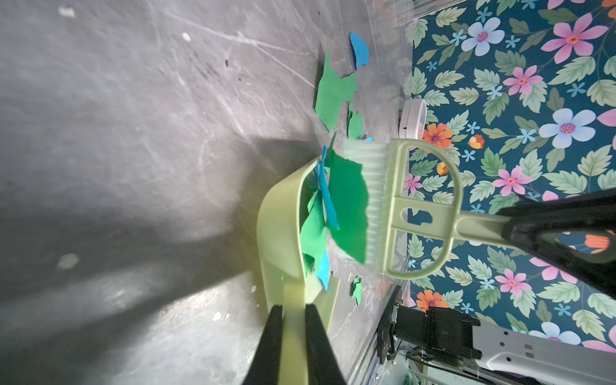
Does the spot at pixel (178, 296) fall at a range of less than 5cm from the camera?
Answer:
No
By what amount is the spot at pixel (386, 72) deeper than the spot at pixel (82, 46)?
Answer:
32.5cm
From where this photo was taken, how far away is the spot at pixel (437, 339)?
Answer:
38.8cm
